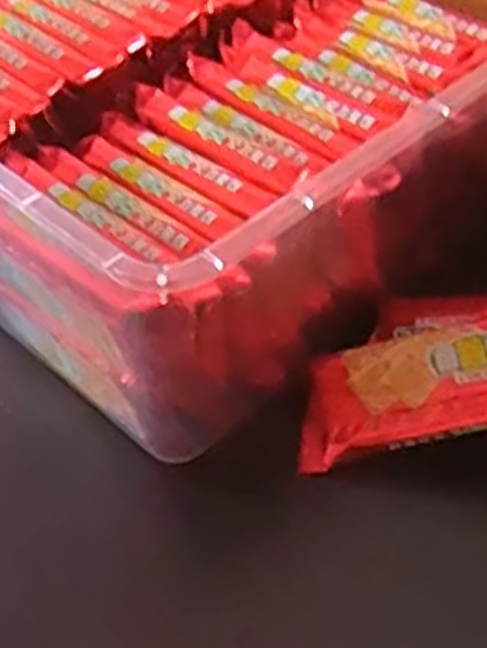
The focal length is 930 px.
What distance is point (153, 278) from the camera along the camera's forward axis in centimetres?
30.1

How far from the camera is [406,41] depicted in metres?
0.470

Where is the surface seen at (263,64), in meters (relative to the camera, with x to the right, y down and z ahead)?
(0.009, -0.124, 0.457)

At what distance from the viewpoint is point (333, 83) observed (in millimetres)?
448

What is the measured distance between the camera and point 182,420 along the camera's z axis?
1.302ft

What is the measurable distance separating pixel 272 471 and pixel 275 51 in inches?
8.08

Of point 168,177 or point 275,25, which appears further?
point 275,25

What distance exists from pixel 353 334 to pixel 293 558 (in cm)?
11.2

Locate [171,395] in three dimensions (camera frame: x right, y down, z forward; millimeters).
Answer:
(-29, 29, 376)

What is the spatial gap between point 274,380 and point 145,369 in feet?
0.283

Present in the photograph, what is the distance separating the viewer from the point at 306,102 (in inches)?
16.99

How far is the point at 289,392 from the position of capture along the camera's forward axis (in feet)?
1.427

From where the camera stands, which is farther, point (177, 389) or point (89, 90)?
point (89, 90)

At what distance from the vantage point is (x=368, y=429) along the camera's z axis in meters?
0.416

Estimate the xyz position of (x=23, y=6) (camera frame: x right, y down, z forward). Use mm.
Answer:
(-114, -164, 486)

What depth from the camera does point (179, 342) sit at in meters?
0.349

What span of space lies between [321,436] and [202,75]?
177mm

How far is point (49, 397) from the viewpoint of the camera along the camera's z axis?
1.524ft

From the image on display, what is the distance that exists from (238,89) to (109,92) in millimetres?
60

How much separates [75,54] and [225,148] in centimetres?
10.5

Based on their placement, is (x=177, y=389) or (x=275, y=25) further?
(x=275, y=25)
